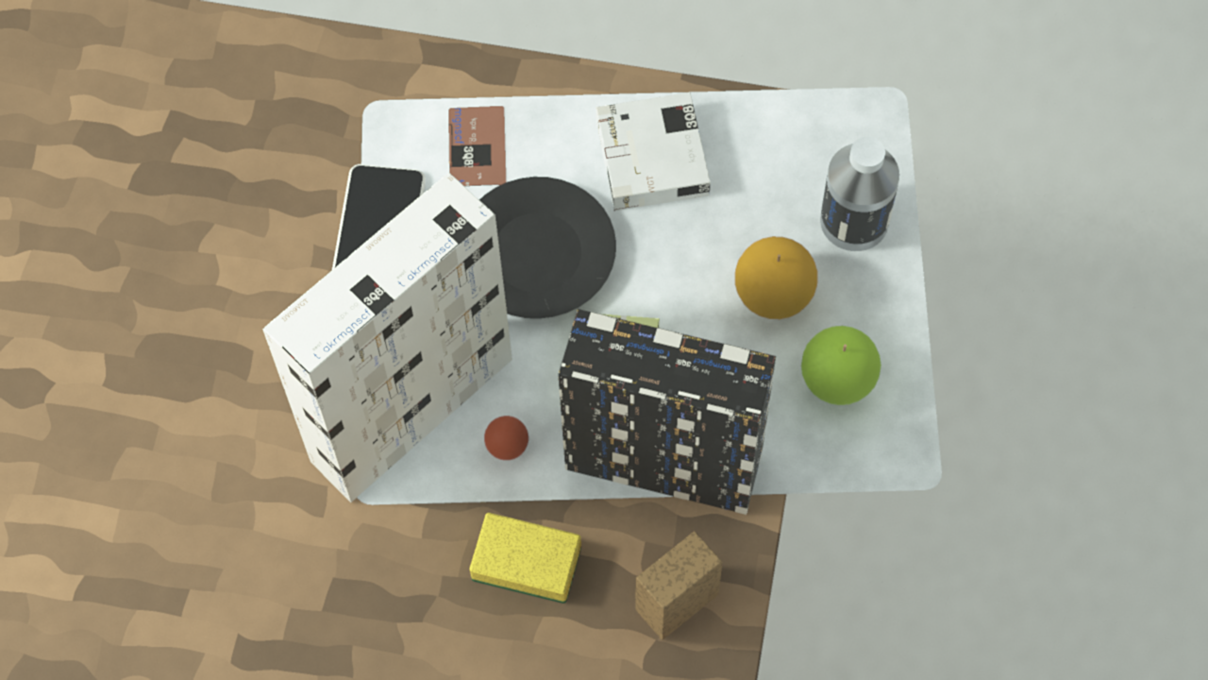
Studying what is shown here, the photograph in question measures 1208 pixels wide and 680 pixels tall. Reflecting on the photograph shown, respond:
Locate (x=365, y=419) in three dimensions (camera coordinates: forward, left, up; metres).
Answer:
(1.866, 0.200, -0.067)

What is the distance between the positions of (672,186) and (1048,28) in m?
1.36

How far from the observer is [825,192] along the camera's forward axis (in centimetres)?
203.0

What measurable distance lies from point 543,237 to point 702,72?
1215 millimetres

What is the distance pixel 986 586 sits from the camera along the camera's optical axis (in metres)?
2.91

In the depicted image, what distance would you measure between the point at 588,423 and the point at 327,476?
0.26m

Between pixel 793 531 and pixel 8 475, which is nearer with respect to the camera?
pixel 8 475

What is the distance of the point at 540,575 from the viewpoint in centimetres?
191.4

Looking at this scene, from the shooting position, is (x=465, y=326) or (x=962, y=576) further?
(x=962, y=576)

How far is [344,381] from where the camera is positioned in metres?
1.78

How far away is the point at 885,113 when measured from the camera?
2132mm

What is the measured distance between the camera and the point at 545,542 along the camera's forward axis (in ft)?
6.32

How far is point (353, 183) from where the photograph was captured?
6.884 feet

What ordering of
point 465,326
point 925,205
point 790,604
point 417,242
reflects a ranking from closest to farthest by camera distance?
1. point 417,242
2. point 465,326
3. point 790,604
4. point 925,205

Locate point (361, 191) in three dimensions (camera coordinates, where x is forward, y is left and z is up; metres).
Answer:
(2.095, 0.228, 0.140)

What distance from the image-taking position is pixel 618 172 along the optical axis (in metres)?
2.08

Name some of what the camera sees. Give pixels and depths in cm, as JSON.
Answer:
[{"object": "box", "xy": [394, 336], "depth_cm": 179.0}]

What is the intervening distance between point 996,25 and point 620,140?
52.33 inches
